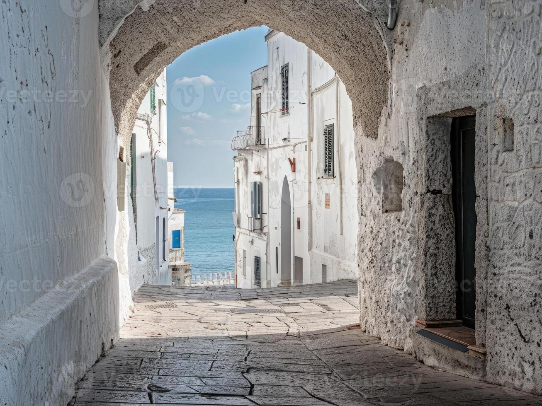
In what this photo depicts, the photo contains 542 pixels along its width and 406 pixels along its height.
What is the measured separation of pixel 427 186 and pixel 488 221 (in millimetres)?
925

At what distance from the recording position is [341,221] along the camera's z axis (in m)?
13.8

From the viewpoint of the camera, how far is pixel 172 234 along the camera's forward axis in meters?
29.5

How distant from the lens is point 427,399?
13.7 feet

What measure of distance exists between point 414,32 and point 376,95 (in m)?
0.97

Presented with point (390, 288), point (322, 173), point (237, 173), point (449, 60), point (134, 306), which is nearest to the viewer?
point (449, 60)

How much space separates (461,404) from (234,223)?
81.4 ft

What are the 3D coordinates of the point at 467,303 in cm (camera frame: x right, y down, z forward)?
(166, 85, 536)

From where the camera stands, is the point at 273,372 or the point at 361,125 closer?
the point at 273,372

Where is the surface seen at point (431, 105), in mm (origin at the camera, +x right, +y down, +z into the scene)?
(1314, -801, 5206)

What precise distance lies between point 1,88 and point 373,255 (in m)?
4.28

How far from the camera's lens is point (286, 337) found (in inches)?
268

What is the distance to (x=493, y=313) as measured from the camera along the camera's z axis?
14.4ft

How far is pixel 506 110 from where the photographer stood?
422 cm

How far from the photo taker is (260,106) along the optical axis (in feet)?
77.8

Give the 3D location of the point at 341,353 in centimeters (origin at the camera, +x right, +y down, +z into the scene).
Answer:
(65, 140, 590)

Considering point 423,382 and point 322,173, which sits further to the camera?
point 322,173

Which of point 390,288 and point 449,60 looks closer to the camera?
point 449,60

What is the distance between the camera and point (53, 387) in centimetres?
365

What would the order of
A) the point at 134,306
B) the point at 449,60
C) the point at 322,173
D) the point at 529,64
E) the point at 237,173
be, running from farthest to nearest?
the point at 237,173 > the point at 322,173 > the point at 134,306 > the point at 449,60 > the point at 529,64

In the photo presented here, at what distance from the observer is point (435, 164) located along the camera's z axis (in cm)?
531

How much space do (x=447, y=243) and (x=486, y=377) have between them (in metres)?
1.26

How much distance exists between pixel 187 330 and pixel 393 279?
246 cm
